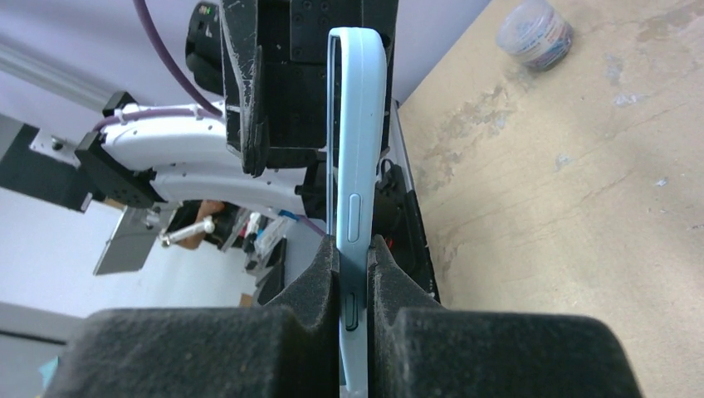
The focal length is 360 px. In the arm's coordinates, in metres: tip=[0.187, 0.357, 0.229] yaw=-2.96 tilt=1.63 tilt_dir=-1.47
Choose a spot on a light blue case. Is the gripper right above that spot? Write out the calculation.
Light blue case: pixel (363, 54)
Where the gripper would land: (619, 356)
Gap right in the picture ≈ 0.065 m, ignoring height (the point only appears left of the landing spot because of the viewpoint)
Gap up in the picture ≈ 0.000 m
Picture right, in the arm's axes = (cos(yaw), sin(yaw)) = (cos(-2.96), sin(-2.96)) = (-0.984, -0.181)
Picture up, in the arm's axes = (-sin(yaw), cos(yaw)) = (0.181, -0.984)
Move = gap right * picture right + gap up * picture up = 0.065 * (-0.984, -0.181) + 0.000 * (0.181, -0.984) = (-0.064, -0.012) m
New position = tip + move = (0.187, 0.357) + (-0.064, -0.012) = (0.123, 0.345) m
Length of the move = sqrt((-0.064)^2 + (-0.012)^2) = 0.065 m
Lined up (within 0.02 m)? 0.065 >= 0.02, so no
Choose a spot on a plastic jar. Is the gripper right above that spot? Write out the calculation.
Plastic jar: pixel (534, 36)
Where the gripper would land: (619, 356)
Gap right in the picture ≈ 0.085 m, ignoring height (the point only appears left of the landing spot because of the viewpoint)
Gap up in the picture ≈ 0.280 m
Picture right, in the arm's axes = (cos(yaw), sin(yaw)) = (cos(-2.96), sin(-2.96)) = (-0.984, -0.181)
Picture up, in the arm's axes = (-sin(yaw), cos(yaw)) = (0.181, -0.984)
Move = gap right * picture right + gap up * picture up = 0.085 * (-0.984, -0.181) + 0.280 * (0.181, -0.984) = (-0.033, -0.291) m
New position = tip + move = (0.187, 0.357) + (-0.033, -0.291) = (0.154, 0.066) m
Length of the move = sqrt((-0.033)^2 + (-0.291)^2) = 0.293 m
Lined up (within 0.02 m)? 0.293 >= 0.02, so no
